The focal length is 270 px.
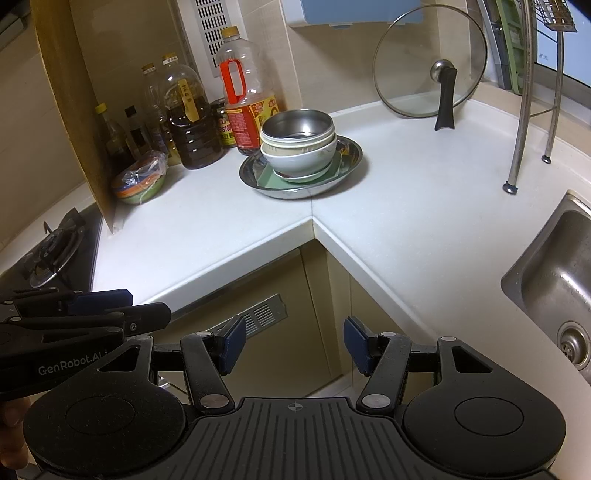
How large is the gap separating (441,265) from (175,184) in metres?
0.560

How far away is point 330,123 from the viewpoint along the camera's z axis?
1.322 feet

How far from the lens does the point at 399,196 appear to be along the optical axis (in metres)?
0.394

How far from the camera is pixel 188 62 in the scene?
54.9 centimetres

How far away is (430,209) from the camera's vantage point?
36.3 cm

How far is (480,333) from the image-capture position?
226 millimetres

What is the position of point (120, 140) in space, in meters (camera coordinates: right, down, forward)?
(-0.453, -0.303, 0.579)

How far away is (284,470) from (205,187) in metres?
0.556

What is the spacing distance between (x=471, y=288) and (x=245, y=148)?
1.687 feet

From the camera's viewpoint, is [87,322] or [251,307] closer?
[87,322]

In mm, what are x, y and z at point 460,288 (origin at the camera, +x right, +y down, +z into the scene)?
(186, 37, 267)

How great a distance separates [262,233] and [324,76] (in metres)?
0.366

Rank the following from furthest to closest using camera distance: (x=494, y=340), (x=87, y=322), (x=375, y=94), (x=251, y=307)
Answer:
(x=375, y=94) → (x=251, y=307) → (x=494, y=340) → (x=87, y=322)

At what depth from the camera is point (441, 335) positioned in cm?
23.8

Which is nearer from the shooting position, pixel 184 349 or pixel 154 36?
pixel 184 349

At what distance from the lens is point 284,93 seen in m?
0.548

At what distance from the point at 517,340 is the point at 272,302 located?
1.298 ft

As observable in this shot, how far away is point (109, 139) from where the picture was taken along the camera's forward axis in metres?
0.565

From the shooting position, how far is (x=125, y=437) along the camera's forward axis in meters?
0.039

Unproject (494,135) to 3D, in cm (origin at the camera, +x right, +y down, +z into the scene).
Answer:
(50.0, -29.9, 50.5)

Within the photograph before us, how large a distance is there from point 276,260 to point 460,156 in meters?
0.415

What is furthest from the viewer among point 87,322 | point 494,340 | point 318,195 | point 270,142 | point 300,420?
point 318,195

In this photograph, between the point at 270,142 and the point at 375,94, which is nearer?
the point at 270,142
